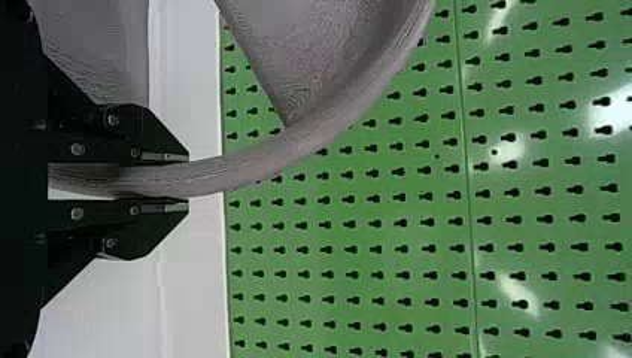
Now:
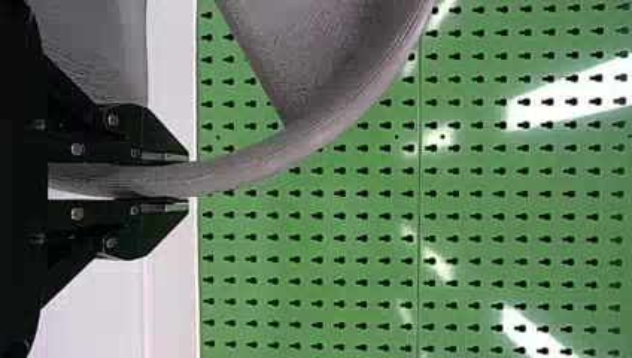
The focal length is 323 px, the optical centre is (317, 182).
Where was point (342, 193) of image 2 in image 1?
[377, 223]
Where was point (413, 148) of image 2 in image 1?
[458, 168]
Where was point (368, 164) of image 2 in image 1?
[405, 189]
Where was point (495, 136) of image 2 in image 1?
[565, 147]
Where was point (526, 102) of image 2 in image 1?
[605, 101]
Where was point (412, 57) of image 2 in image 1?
[447, 64]
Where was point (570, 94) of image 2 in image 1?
out of view
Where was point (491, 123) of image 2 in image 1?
[557, 131]
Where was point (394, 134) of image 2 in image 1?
[433, 154]
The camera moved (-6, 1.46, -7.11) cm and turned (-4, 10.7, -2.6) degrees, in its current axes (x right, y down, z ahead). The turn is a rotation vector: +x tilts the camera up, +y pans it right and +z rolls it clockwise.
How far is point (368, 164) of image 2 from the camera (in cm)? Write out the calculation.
Same point in image 1: (405, 189)
Lens distortion: small
Without the rotation = (405, 189) rotated by (4, -10.7, 2.6) degrees = (343, 169)
Shift in x = 343 - 368 = -25 px
Pixels from centre = 343 - 317 = 26 px
Depth = (focal length * move right - pixels from centre * move ahead) / shift = (323 * (-6) - 26 * (-7.11)) / (-25) = (-1938 - (-184.86)) / (-25) = -1753.14 / (-25) = 70.1 cm
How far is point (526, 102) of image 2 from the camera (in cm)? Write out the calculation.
Same point in image 1: (605, 101)
Lens distortion: small
Without the rotation = (605, 101) rotated by (4, -10.7, 2.6) degrees = (518, 99)
Shift in x = 518 - 526 = -8 px, too small to triangulate
Estimated depth: about 69.7 cm
